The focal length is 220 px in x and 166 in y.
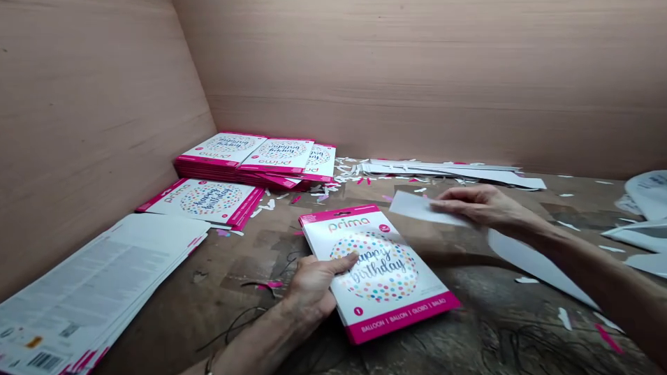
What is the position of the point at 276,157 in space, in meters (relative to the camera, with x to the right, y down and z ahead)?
(-0.132, -0.093, 0.485)

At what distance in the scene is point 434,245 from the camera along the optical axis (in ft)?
1.279

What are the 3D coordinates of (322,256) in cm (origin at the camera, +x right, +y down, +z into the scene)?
(-1.6, 12.0, 30.0)

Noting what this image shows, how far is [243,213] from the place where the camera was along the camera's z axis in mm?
398

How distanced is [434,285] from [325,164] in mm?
341

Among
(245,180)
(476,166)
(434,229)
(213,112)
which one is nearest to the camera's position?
(434,229)

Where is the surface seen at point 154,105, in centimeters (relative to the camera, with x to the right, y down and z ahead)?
(-31.8, -19.3, 34.7)

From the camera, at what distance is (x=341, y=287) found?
274mm

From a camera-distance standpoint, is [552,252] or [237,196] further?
[237,196]

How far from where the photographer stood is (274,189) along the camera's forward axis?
47.7cm

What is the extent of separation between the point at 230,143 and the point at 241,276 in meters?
0.388

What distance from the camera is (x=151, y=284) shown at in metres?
0.263

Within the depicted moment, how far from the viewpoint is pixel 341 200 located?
1.529 ft

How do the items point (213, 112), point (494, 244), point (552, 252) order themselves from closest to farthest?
point (552, 252) < point (494, 244) < point (213, 112)

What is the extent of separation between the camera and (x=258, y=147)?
0.513m

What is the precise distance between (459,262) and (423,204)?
0.148m

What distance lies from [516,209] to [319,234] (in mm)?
238

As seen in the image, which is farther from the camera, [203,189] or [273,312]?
[203,189]

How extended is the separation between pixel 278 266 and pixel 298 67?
0.501 meters

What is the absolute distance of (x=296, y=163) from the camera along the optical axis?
467 mm

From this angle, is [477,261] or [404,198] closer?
[404,198]

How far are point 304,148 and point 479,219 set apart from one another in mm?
387

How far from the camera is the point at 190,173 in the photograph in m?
0.459
